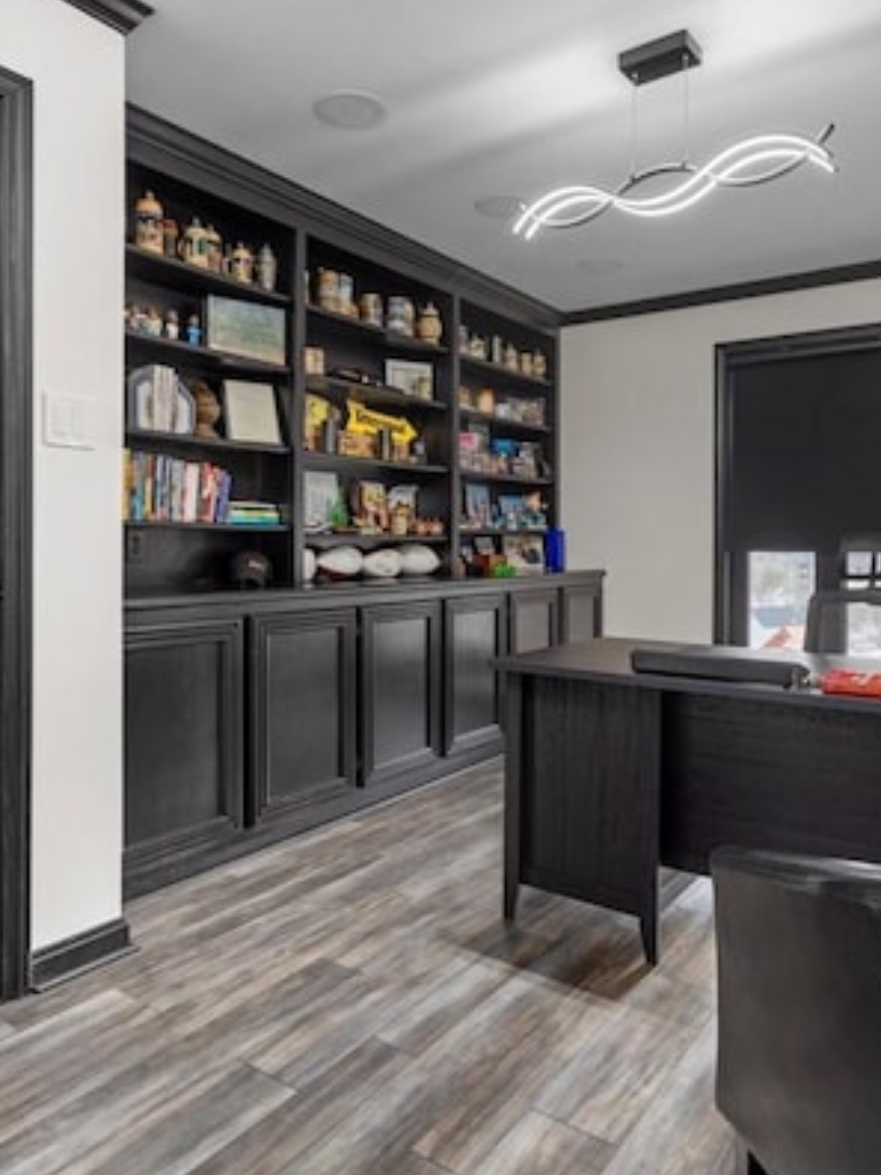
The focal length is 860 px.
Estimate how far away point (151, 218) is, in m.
3.074
